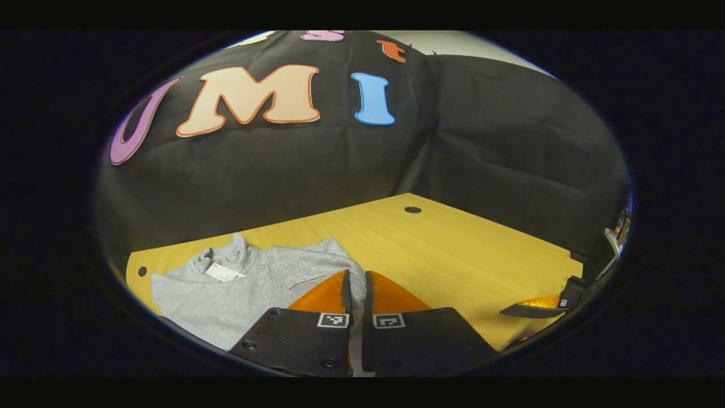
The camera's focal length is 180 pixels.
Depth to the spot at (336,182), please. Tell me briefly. It's roughly 494 mm from the lens.
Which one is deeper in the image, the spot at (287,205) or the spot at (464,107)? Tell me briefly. That would be the spot at (464,107).
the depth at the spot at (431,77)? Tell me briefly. Depth: 523 mm.
